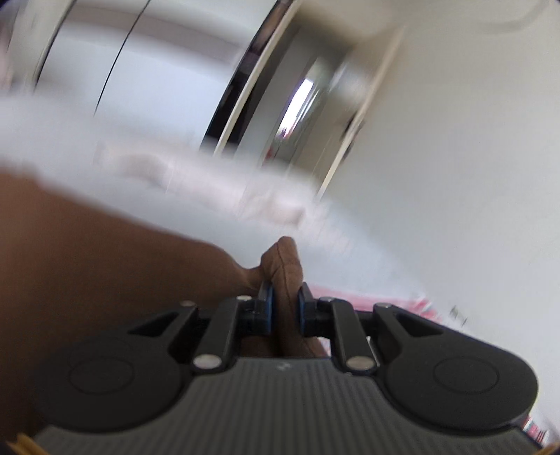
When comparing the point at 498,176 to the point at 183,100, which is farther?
the point at 183,100

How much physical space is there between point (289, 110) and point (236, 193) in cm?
332.3

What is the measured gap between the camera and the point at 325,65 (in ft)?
9.54

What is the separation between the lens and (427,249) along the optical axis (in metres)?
1.07

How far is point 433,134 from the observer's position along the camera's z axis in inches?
45.20

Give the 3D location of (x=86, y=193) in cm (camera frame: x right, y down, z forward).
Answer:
(-22.9, -4.0, 23.4)

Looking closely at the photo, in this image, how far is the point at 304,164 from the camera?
2.17 m

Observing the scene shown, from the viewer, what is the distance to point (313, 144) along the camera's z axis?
6.983ft

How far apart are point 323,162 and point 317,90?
1.92 meters

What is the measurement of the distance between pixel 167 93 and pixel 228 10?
0.73 metres

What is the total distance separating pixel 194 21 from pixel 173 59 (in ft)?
1.01

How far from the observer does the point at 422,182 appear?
1171 mm

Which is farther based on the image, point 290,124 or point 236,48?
point 290,124

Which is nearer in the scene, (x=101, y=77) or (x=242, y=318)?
(x=242, y=318)

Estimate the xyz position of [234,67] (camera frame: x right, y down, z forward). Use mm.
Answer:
(-329, -1070, 1468)

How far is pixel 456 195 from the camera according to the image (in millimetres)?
988

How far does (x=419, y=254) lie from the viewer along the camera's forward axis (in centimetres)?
110.0

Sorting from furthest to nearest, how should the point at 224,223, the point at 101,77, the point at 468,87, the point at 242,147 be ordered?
the point at 242,147 → the point at 101,77 → the point at 468,87 → the point at 224,223

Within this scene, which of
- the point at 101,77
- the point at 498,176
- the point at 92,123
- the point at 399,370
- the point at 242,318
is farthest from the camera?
the point at 101,77

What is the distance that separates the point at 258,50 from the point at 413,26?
4.072 feet

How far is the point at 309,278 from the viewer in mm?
321

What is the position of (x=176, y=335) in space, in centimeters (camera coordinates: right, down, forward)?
(-3.1, 3.1, 6.7)

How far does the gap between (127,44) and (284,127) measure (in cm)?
256.4
